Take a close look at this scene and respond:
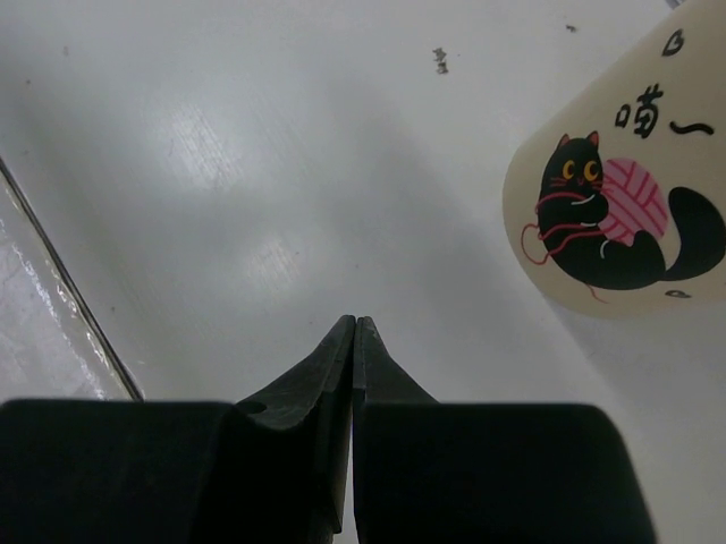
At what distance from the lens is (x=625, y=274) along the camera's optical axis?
318 mm

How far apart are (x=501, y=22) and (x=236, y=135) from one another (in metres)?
0.306

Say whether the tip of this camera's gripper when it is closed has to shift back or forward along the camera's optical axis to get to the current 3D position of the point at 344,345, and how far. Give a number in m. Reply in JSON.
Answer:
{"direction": "back", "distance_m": 0.035}

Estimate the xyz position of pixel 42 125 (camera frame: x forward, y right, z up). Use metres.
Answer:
(0.356, -0.268, 0.116)

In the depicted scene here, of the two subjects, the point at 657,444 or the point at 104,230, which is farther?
the point at 657,444

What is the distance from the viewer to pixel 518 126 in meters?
0.446

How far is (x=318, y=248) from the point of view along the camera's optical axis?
38.0 centimetres

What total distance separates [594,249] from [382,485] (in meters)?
0.338

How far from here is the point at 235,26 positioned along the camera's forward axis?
0.407m

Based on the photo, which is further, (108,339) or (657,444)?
(657,444)

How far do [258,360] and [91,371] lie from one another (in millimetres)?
120

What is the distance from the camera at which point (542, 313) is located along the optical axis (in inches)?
16.11

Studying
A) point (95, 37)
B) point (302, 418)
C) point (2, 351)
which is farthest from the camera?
point (95, 37)

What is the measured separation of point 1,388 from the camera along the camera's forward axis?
31.2cm

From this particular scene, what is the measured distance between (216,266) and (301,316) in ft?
0.262

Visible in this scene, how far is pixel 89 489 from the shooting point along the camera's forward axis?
30 mm

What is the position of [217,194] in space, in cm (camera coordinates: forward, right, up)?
(37.3, -13.1, 6.3)

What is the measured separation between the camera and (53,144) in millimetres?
355

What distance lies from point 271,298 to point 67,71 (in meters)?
0.257

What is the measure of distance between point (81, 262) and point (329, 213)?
199 mm

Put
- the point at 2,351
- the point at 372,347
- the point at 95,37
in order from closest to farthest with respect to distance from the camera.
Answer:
1. the point at 372,347
2. the point at 2,351
3. the point at 95,37

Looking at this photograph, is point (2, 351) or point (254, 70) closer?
point (2, 351)

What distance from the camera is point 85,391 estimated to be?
0.323 meters

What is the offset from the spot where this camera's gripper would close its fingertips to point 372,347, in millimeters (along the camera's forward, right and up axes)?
(-37, 6, -1)

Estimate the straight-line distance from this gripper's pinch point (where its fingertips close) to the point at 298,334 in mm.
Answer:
223

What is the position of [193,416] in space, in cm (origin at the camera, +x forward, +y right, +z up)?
(3.3, -1.3, -1.1)

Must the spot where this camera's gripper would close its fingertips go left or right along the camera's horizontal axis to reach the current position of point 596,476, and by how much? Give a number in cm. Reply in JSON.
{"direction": "right", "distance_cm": 2.1}
